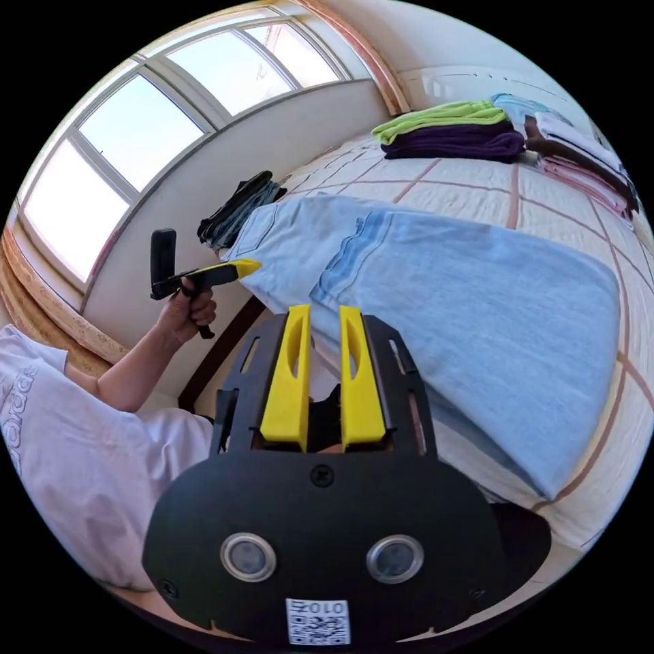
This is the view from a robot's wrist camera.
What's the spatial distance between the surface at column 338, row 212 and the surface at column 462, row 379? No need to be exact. 25 cm
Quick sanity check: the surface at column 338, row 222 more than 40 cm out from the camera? Nope
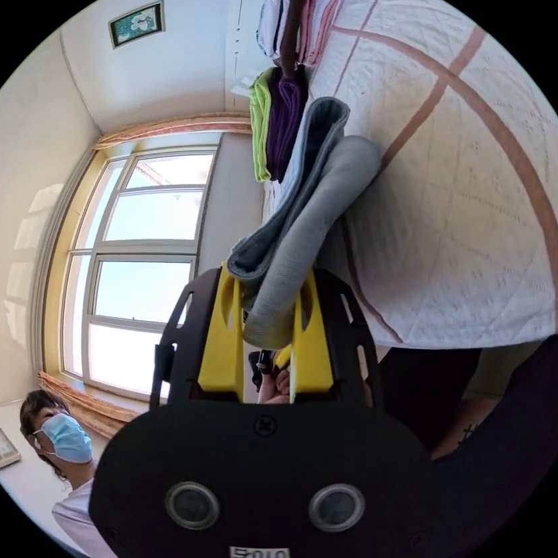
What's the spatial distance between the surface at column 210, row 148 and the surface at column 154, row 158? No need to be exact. 65 cm
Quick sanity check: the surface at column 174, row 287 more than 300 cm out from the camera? Nope
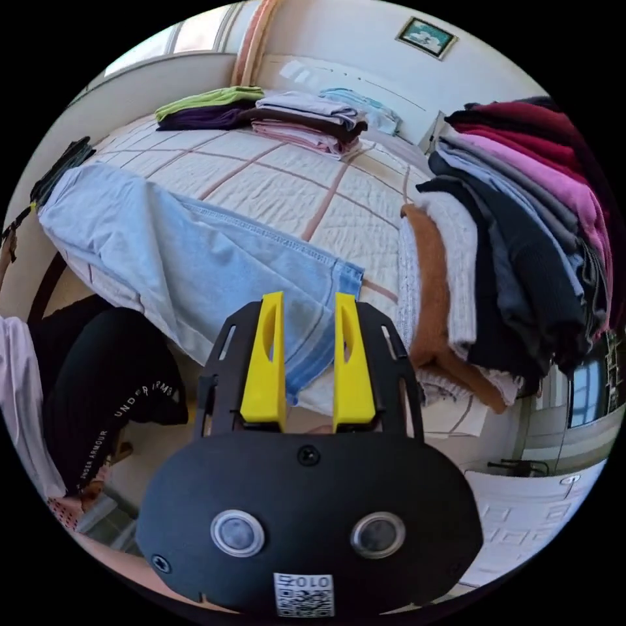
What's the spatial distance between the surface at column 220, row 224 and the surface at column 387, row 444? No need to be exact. 25 cm
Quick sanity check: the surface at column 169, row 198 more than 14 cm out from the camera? Yep
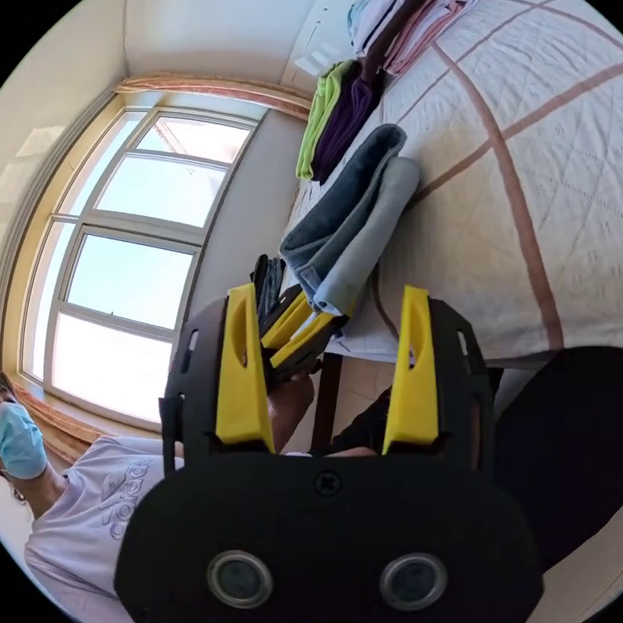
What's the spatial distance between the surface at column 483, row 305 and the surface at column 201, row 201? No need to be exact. 170 cm
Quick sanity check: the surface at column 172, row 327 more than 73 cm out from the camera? Yep
